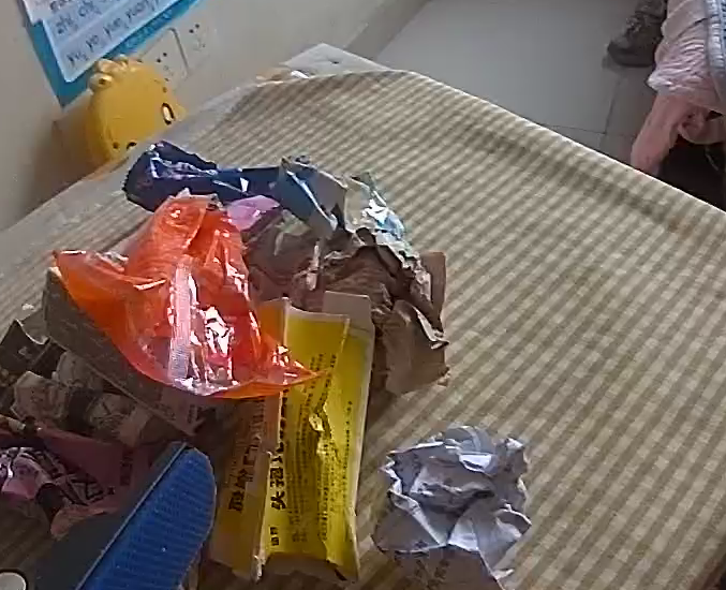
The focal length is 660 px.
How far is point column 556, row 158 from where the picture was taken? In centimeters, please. ~43.6 centimeters
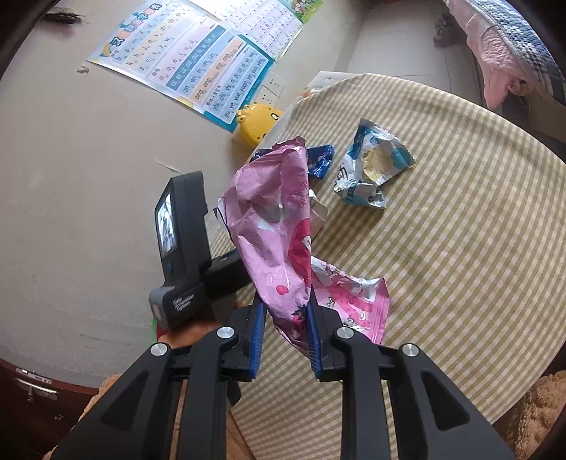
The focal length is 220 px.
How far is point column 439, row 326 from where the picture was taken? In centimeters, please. ~13.6 centimeters
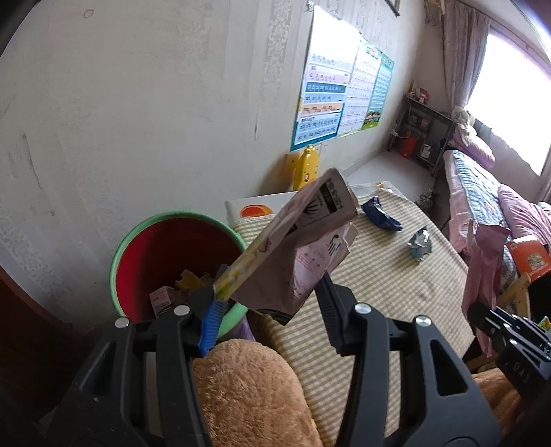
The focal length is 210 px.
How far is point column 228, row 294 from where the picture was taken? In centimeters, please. ~8.3 centimeters
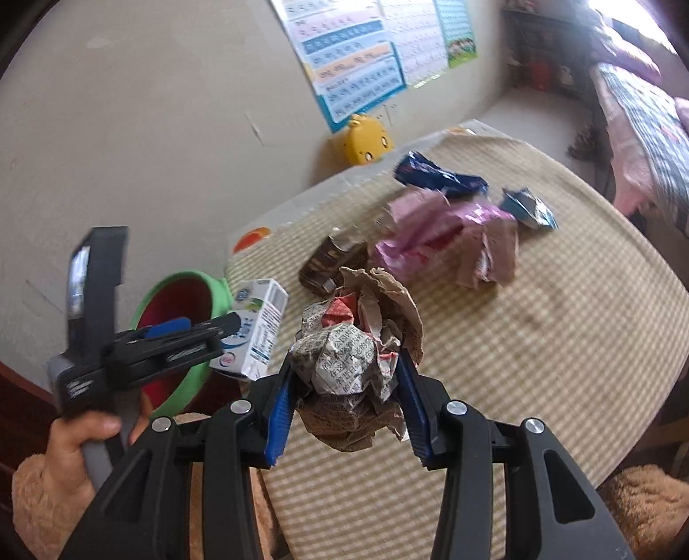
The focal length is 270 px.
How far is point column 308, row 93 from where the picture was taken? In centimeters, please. ~56.4 centimeters
